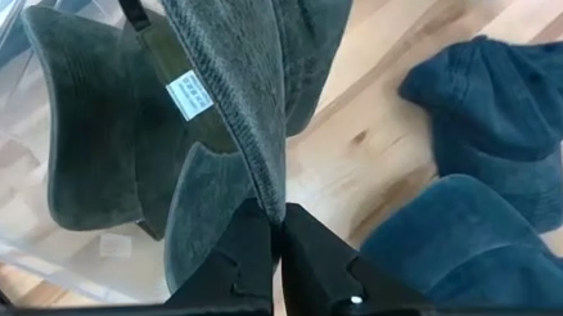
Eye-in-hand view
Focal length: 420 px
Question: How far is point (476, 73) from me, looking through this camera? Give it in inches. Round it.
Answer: 17 in, roughly.

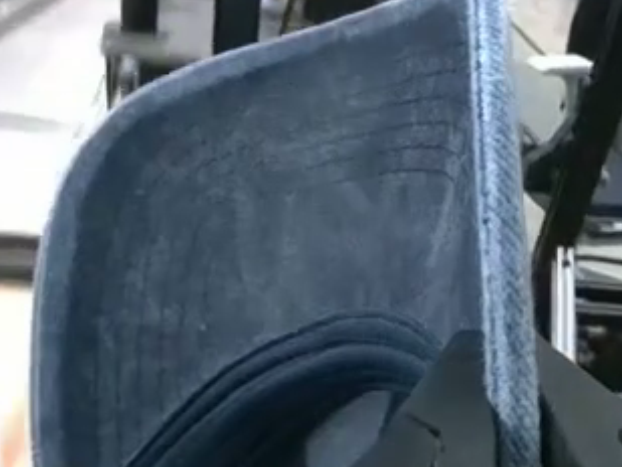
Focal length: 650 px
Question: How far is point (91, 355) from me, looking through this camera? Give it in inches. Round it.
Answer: 7 in, roughly.

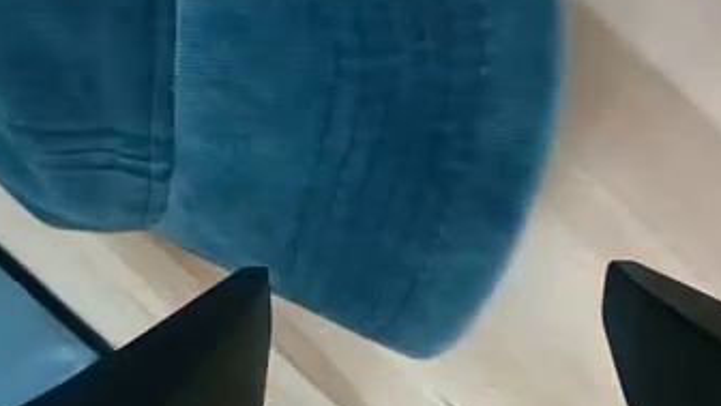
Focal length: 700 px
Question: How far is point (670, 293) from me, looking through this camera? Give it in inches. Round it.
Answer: 4 in, roughly.

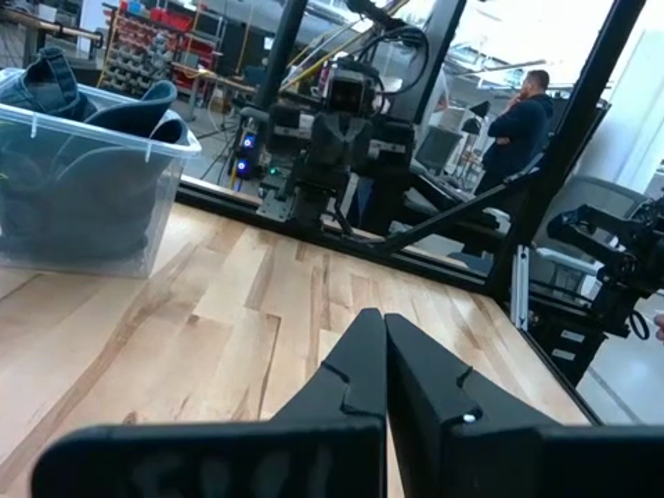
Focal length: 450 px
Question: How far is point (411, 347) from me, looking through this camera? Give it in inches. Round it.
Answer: 3 in, roughly.

